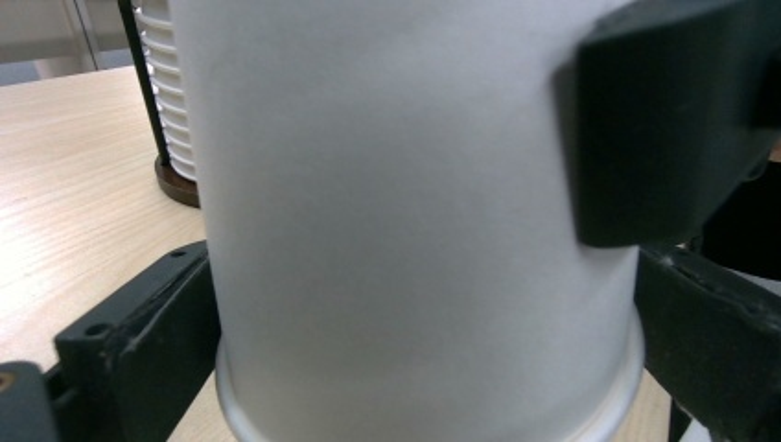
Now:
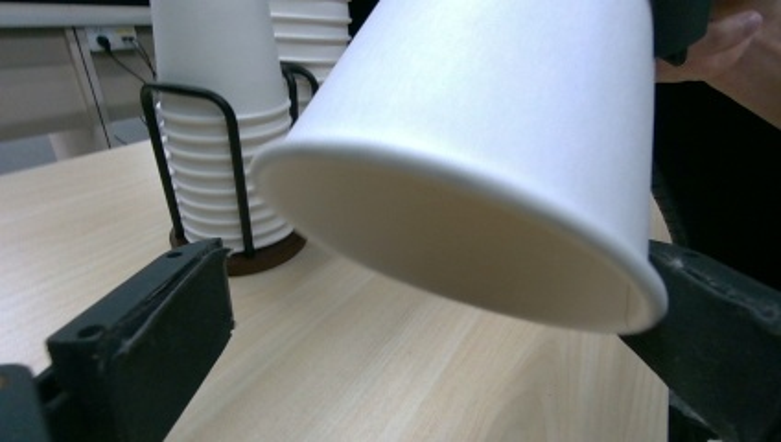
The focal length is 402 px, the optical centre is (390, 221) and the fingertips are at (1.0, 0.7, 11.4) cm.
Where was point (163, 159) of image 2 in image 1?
[145, 76]
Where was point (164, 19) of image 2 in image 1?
out of view
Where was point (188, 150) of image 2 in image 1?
[172, 64]
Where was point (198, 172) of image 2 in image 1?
[181, 90]
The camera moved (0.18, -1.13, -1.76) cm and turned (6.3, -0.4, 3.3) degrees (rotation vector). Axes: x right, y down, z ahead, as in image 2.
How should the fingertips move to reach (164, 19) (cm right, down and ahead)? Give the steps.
Same point in image 1: out of view, so can't triangulate
Depth ≈ 22.5 cm
Right of the camera ≈ -12.8 cm
Down from the camera ≈ -11.5 cm
Offset = (right, down, depth) − fingertips = (-12.8, -11.5, 22.5) − (1.0, 0.7, 11.4) = (-13.8, -12.2, 11.1) cm
Between the fingers? no
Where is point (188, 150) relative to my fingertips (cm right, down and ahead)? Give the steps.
Same point in image 1: (172, 64)
Lens distortion: small
Without the rotation = (172, 64) rotated by (-6.3, 0.4, -3.3) degrees = (176, 126)
Disparity in y = 126 − 150 = -24 px
Pixels from centre = 126 − 221 = -95 px
Depth = (focal length × move down − pixels from centre × move ahead) / disparity = (402 × (-1.13) − (-95) × (-1.76)) / (-24) = (-454.26 − 167.2) / (-24) = -621.46 / (-24) = 25.9 cm
Right of the camera = (x − centre x) × depth / focal length = (188 − 390) × 25.9 / 402 = -13.0 cm
Down from the camera = (y − centre y) × depth / focal length = (150 − 221) × 25.9 / 402 = -4.6 cm
Offset = (right, down, depth) − fingertips = (-13.0, -4.6, 25.9) − (1.0, 0.7, 11.4) = (-14.0, -5.3, 14.5) cm
Between the fingers? no
